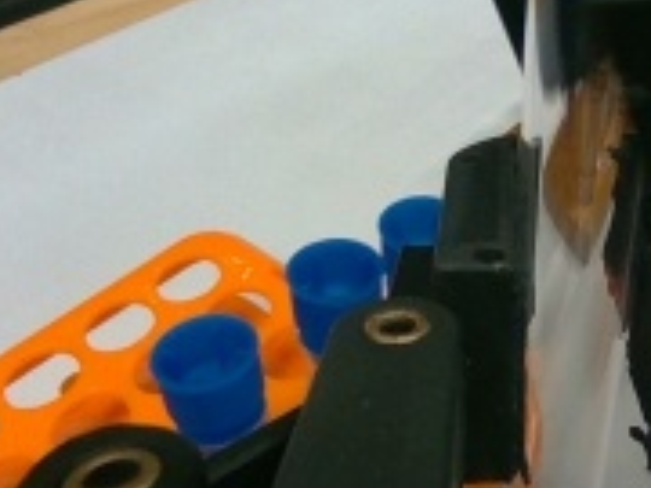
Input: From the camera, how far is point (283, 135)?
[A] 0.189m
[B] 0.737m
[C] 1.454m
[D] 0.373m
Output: [D] 0.373m
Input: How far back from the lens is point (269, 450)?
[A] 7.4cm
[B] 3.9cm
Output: [A] 7.4cm
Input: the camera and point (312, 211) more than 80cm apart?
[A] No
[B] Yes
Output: [A] No
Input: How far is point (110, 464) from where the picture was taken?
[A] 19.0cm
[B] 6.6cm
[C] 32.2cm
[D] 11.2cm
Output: [B] 6.6cm
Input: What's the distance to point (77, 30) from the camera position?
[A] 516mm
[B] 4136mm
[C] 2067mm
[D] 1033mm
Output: [A] 516mm
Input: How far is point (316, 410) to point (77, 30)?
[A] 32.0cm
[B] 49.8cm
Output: [B] 49.8cm
